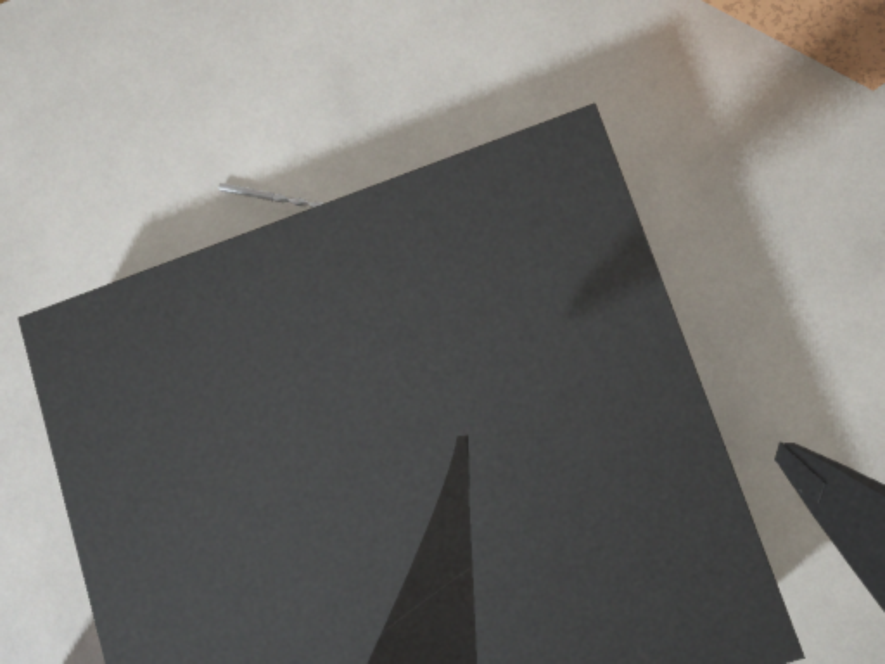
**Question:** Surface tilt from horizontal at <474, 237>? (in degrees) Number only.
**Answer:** 0

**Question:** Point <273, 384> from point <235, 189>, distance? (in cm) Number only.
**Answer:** 8

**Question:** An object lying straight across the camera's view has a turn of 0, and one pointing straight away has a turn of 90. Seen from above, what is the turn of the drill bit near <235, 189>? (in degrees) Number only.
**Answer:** 12

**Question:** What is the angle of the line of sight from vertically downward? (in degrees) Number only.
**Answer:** 7

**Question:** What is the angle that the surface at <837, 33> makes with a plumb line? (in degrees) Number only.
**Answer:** 0

